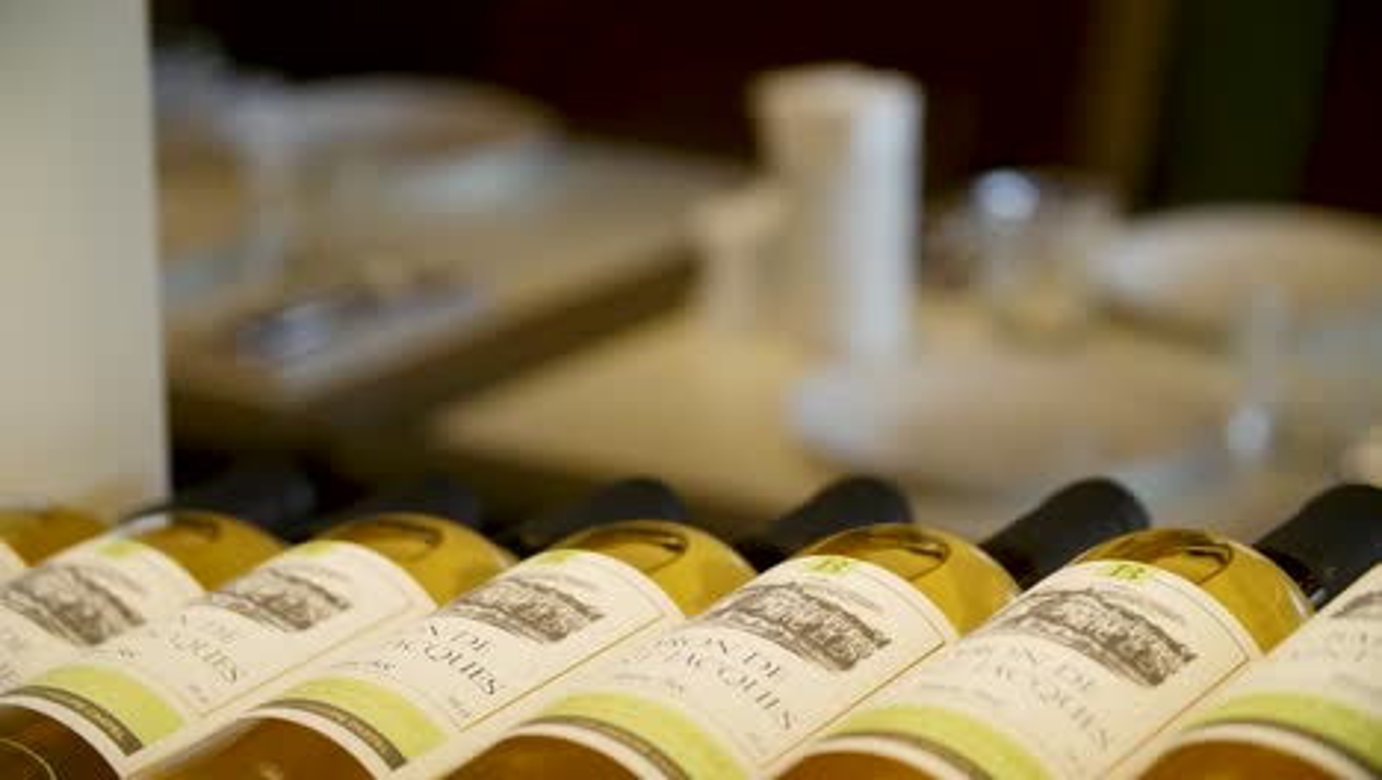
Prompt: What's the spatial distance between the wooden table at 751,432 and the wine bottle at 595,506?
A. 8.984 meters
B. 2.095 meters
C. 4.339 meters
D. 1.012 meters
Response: D

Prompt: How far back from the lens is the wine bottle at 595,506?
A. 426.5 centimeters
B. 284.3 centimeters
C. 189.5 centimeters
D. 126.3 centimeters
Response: D

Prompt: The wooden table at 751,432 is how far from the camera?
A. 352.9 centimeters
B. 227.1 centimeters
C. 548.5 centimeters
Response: B

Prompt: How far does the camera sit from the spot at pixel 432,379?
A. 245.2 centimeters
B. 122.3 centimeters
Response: A

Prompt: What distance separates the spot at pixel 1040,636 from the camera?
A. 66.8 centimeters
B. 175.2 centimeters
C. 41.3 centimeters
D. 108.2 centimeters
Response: D

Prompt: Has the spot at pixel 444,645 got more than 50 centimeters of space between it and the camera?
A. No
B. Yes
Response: B

